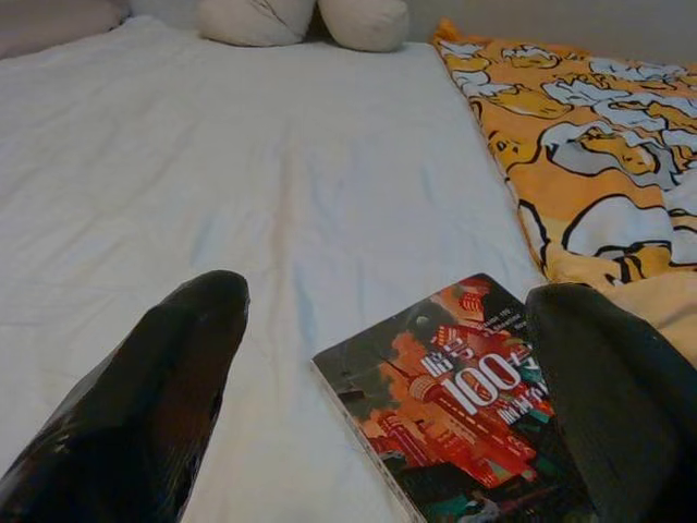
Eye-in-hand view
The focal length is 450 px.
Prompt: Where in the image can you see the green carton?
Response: Not in the image.

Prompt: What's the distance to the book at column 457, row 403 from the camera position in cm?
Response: ~24.5 centimeters.

